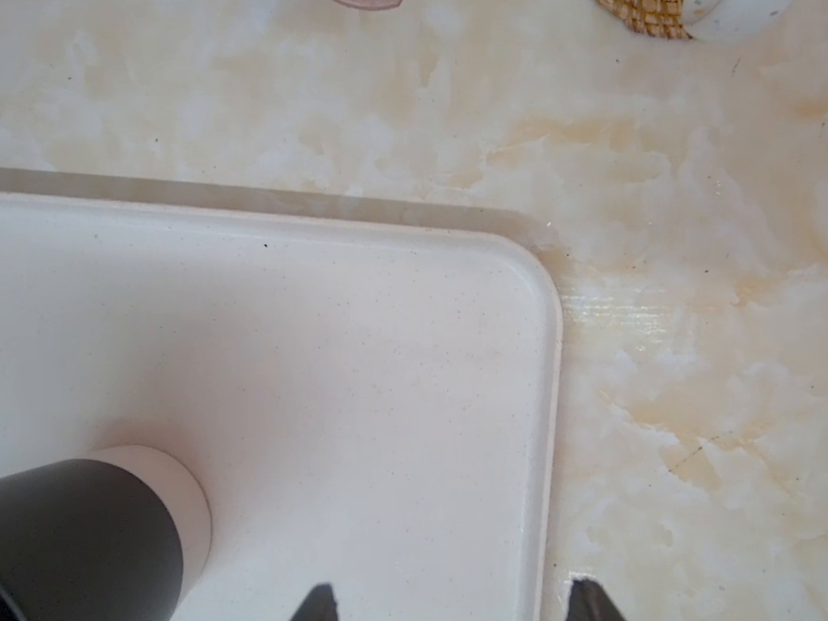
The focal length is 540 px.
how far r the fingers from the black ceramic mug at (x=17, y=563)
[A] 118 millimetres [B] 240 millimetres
A
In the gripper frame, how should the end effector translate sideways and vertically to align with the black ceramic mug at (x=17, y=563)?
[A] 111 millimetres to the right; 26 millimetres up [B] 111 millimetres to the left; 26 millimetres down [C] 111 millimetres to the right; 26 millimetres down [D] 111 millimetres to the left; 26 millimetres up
B
